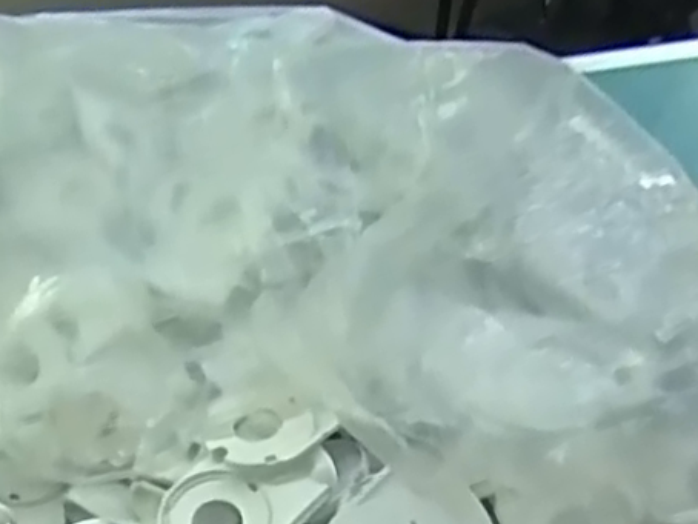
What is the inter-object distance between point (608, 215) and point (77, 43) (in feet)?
1.119

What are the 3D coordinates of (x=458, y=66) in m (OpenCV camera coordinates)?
(0.049, -0.090, 0.483)

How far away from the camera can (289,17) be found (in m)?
0.659

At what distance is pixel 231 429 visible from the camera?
1.502 ft

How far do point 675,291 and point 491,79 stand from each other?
13.5cm

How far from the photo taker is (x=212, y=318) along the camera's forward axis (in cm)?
51.8

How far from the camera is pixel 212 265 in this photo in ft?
1.710

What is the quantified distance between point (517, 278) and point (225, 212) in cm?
15.6

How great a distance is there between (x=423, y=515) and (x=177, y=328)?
16.9 cm

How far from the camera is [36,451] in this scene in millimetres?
463

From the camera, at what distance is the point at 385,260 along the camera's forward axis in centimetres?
42.9

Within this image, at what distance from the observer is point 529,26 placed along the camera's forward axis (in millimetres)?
1784

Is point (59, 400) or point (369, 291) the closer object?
point (369, 291)

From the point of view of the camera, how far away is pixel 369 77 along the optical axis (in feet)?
1.701

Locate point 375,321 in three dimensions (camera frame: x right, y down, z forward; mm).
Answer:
(11, 27, 426)

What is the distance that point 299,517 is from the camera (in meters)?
0.436

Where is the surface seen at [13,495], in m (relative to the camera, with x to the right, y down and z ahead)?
(-0.174, 0.121, 0.475)

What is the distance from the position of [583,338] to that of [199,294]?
0.197 meters

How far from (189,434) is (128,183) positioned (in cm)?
19.5
